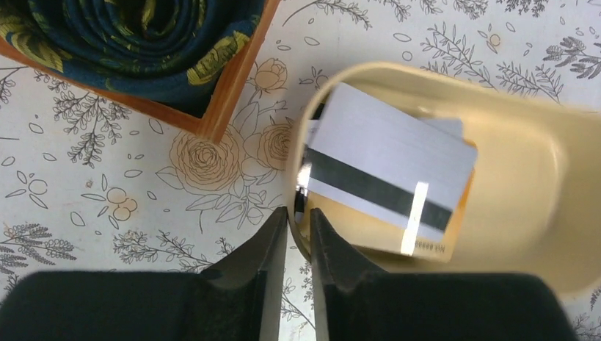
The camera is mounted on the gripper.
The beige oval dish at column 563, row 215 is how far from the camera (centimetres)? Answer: approx. 19.6 centimetres
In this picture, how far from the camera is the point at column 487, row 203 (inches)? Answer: approx. 7.7 inches
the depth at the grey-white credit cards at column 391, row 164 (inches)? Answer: approx. 6.1 inches
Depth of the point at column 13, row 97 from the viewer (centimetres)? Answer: approx. 15.5 centimetres
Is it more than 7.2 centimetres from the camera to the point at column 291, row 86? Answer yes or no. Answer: yes
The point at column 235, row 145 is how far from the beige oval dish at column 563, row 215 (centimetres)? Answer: approx. 20.9 centimetres
